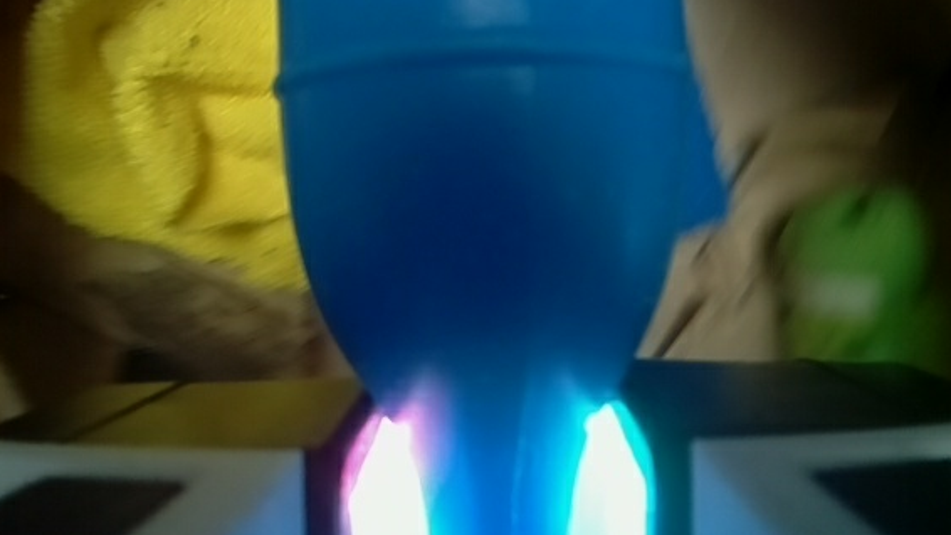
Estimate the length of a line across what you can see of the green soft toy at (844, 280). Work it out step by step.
Actual size ≈ 3.6 cm
Opposite edges: (783, 280), (928, 280)
Size in pixels = 928 - 783 = 145 px
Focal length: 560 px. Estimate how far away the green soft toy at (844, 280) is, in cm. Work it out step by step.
Depth = focal length * actual size / size in pixels = 560 * 3.6 / 145 = 13.9 cm
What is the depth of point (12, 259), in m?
0.14
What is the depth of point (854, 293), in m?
0.14
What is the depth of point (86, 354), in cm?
14.6
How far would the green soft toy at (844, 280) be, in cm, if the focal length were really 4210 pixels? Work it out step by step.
Depth = focal length * actual size / size in pixels = 4210 * 3.6 / 145 = 104.5 cm
